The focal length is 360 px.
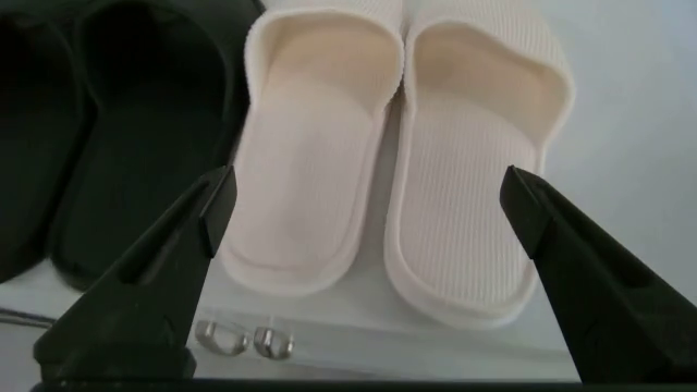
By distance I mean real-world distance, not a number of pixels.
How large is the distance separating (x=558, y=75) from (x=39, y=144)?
0.316m

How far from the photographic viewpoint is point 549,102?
7.92 inches

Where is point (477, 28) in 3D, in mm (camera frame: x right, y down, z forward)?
(73, -93, 199)

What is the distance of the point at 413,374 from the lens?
185 millimetres

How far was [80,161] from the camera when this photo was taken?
0.748 feet

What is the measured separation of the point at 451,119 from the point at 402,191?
0.056 meters

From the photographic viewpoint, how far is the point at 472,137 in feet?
0.660

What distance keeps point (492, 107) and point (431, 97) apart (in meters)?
0.036

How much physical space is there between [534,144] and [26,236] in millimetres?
294

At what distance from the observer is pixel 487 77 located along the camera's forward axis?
21.2 cm

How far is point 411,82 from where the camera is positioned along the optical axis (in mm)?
211

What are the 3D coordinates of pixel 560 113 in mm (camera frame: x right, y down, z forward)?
(120, -46, 199)

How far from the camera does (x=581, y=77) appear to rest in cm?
25.1

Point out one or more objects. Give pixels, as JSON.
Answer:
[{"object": "cream slippers", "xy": [468, 186]}]

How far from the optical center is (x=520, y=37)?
202mm
